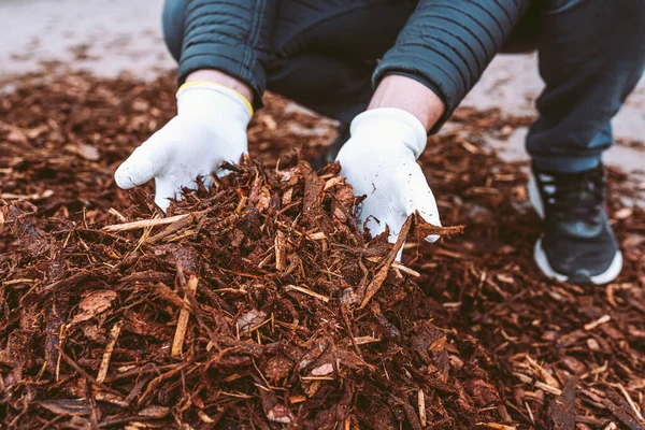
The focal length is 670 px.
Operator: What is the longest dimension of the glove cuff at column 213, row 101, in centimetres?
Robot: 9.4
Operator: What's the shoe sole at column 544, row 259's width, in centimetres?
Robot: 11.4
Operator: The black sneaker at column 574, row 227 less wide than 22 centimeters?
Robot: yep
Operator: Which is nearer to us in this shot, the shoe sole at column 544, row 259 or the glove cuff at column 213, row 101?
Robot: glove cuff
